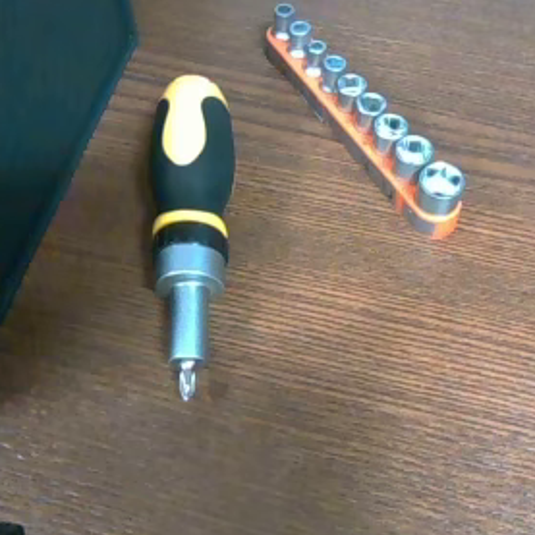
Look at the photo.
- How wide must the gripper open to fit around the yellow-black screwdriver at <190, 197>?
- 2.4 centimeters.
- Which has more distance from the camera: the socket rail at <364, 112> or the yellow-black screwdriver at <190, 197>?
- The socket rail.
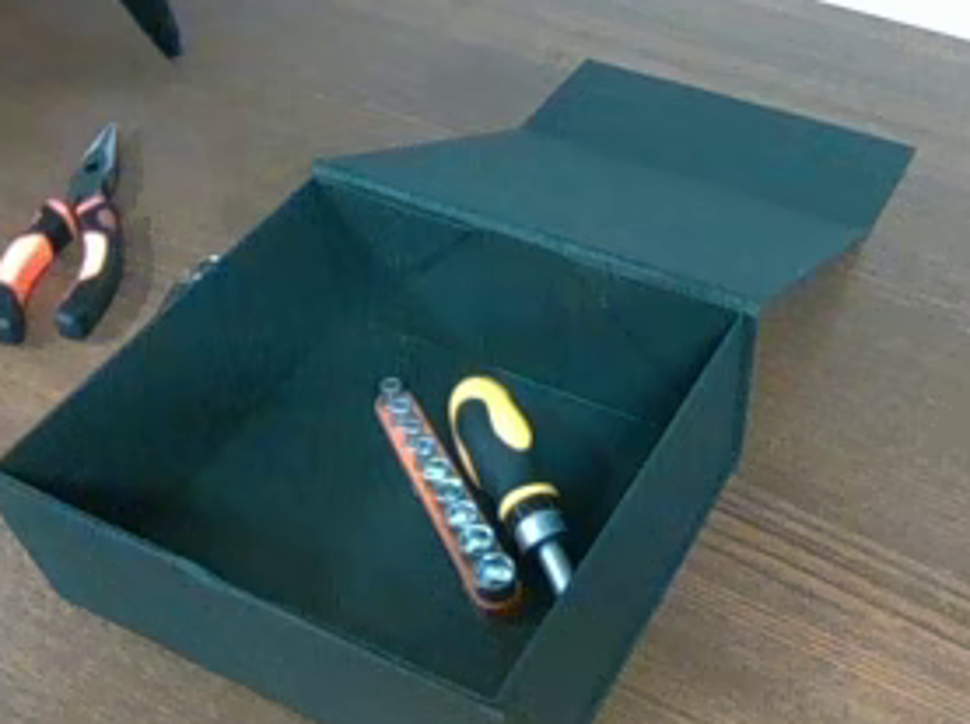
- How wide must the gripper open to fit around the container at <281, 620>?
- 20.9 centimeters.
